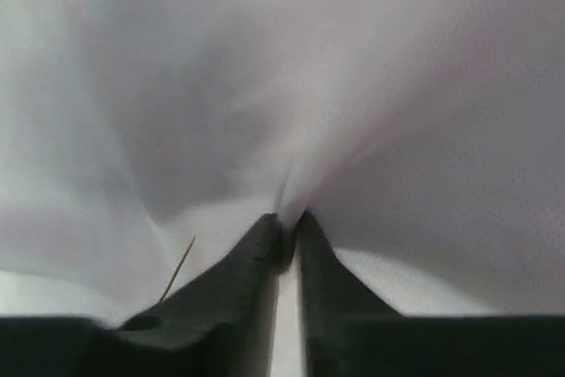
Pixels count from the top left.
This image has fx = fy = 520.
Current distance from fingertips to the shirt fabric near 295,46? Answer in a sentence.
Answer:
The separation between the fingertips and the shirt fabric near 295,46 measures 2.1 in.
